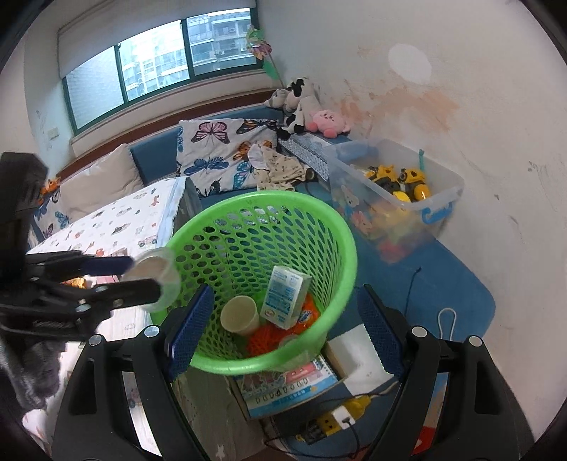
Depth-wise, which is further back, the surface at (300,185) or the surface at (132,99)?
The surface at (132,99)
How far does the camera sit from the surface at (123,179)?
995 millimetres
How far does the camera sit from the surface at (361,241)?
707 millimetres
Checking: how far is the surface at (243,214) from my camera right now?
365 millimetres
